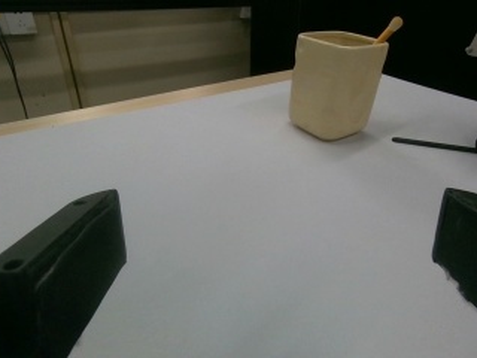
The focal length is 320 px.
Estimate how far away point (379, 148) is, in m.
0.386
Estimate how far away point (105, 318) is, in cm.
18.7
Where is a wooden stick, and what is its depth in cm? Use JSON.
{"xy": [395, 24], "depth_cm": 34.9}
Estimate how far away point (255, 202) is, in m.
0.287
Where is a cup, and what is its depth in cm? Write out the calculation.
Pixel: (337, 75)
Endpoints: (292, 77), (374, 93)
Size in pixels = √((374 − 292)² + (93 − 77)²) = 84 px
True size ≈ 9.8 cm
Distance from the camera = focal length × true size ÷ size in pixels = 320 × 9.8 ÷ 84 = 37.3 cm
